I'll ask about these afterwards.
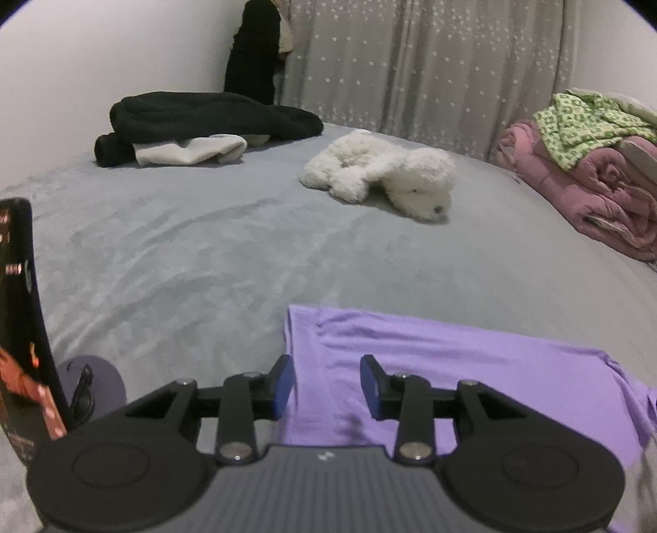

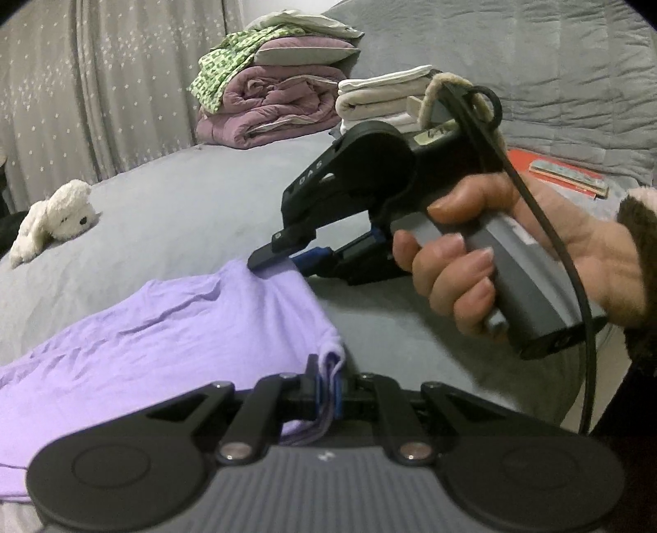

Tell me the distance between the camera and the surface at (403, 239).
It's roughly 17.0 centimeters from the lens.
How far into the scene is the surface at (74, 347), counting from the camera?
Around 19.0 centimeters.
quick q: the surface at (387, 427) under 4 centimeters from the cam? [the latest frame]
no
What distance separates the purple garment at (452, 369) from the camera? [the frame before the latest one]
Looks like 22.4 centimeters.
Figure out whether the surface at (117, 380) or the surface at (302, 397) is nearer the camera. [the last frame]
The surface at (302, 397) is in front.
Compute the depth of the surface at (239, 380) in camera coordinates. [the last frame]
Roughly 16.6 centimeters from the viewpoint.
